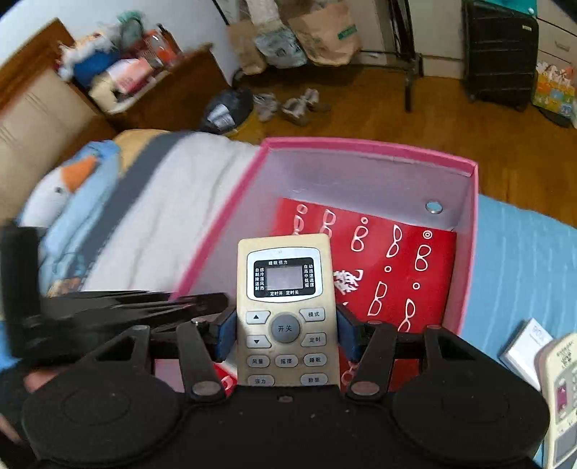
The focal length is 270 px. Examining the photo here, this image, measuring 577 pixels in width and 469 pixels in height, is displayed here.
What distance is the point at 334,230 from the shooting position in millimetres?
288

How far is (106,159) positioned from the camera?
22.91 inches

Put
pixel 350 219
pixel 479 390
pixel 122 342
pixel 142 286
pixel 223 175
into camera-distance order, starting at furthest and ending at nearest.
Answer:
1. pixel 223 175
2. pixel 142 286
3. pixel 350 219
4. pixel 122 342
5. pixel 479 390

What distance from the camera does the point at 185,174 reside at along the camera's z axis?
1.585 ft

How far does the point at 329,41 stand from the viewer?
0.921m

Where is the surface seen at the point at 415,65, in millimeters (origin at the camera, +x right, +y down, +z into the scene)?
(587, -841, 894)

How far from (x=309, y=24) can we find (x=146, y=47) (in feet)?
2.294

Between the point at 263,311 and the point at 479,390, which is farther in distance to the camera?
the point at 263,311

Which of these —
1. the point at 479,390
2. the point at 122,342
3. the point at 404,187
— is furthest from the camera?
the point at 404,187

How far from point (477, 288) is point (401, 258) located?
9.3 centimetres

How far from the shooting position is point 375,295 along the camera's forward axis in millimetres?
239

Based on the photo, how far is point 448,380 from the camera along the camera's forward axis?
0.053 metres

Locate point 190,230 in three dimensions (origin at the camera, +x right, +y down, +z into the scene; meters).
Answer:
(-0.149, -0.033, 0.402)

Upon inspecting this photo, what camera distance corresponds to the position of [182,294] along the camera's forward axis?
227 mm

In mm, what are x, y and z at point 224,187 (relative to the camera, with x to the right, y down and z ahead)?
(-100, -105, 426)

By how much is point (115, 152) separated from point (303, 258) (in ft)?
2.443

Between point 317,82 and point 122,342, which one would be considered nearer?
point 122,342

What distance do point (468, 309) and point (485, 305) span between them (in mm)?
21

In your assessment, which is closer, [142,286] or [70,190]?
[142,286]

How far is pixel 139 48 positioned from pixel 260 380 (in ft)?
4.076

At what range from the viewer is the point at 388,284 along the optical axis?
0.784ft

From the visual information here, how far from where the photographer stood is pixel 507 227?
0.237 metres

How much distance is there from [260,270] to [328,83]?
1.475 metres
